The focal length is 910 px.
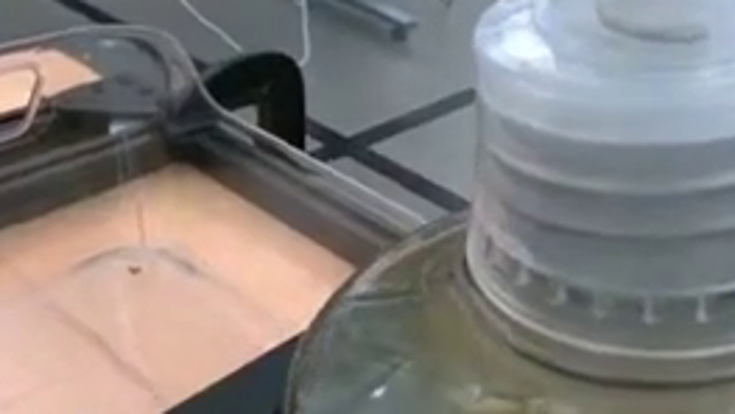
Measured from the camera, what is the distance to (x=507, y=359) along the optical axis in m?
0.072

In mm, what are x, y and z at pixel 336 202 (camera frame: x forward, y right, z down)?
(453, -13, -2)

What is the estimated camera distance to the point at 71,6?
3.015 meters

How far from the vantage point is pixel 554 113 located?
0.063 meters

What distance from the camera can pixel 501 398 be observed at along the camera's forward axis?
7.0 centimetres

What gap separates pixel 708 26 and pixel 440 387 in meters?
0.035

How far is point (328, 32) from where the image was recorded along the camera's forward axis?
2.944 m

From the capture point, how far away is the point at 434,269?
84 mm

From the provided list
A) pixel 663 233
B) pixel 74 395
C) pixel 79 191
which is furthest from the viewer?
pixel 79 191

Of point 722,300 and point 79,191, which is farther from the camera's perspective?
point 79,191

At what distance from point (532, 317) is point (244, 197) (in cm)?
42.6

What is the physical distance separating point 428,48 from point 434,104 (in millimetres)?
388

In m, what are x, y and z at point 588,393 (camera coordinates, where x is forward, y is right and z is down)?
(0.068, 0.017, 0.014)

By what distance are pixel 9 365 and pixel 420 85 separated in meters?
2.336

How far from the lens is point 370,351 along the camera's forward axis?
8.0 cm

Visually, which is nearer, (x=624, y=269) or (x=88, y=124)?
(x=624, y=269)

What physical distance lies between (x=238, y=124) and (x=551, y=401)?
446mm

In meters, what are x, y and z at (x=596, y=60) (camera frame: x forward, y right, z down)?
(0.063, 0.016, -0.011)

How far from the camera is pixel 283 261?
0.449 m

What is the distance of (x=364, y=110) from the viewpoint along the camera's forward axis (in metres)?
2.510

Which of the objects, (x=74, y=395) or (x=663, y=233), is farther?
(x=74, y=395)

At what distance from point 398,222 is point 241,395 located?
0.348 m

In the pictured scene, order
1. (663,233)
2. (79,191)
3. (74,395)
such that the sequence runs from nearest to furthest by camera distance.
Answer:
(663,233) → (74,395) → (79,191)
